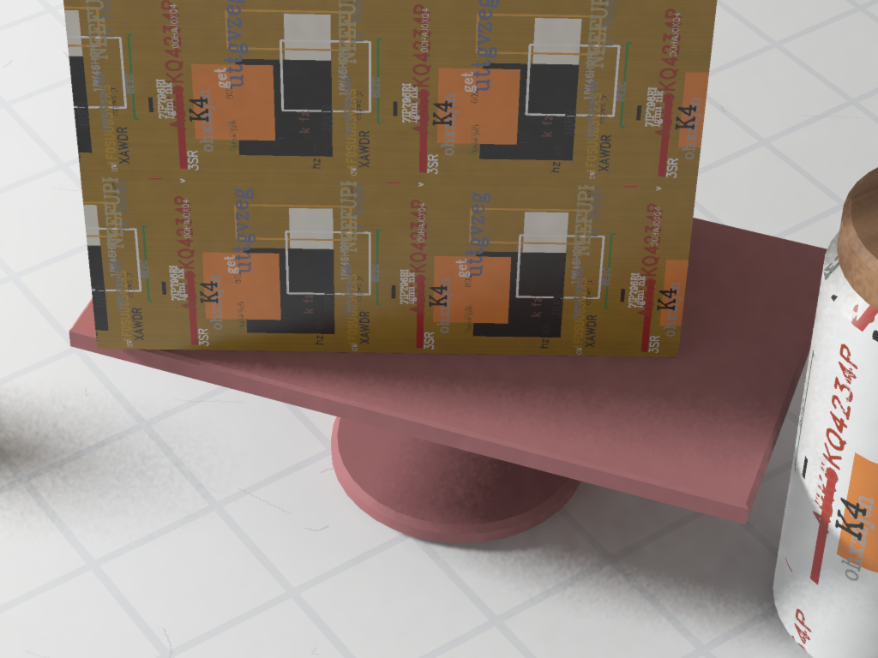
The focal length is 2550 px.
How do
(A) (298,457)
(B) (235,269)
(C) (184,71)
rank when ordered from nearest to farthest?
(C) (184,71)
(B) (235,269)
(A) (298,457)

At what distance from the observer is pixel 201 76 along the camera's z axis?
671mm

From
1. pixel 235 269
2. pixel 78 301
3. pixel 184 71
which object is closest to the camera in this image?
pixel 184 71

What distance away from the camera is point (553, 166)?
69.1 cm

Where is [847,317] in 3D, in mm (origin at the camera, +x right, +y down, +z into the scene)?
(106, -3, 660)

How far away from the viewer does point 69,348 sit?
0.840 meters

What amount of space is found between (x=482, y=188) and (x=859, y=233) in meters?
0.105

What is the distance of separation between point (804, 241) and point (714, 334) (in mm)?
151

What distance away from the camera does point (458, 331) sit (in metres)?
0.731

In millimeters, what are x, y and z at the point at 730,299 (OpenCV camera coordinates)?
(87, -9, 758)

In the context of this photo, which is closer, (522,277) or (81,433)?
(522,277)

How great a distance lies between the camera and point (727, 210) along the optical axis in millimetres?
899

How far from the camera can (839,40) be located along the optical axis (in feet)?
3.202

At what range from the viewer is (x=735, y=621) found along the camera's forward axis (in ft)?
2.482

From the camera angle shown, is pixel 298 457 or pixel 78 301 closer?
pixel 298 457

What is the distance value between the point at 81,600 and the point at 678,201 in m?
0.215

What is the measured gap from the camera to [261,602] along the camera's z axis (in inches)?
29.87

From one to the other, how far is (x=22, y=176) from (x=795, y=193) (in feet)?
0.900

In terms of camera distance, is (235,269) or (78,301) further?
(78,301)

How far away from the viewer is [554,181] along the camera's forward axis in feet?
2.277

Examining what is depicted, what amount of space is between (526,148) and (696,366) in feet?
0.304

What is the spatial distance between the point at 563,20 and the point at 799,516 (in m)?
0.161

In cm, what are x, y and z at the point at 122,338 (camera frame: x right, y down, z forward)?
(-9.1, 0.3, 73.4)
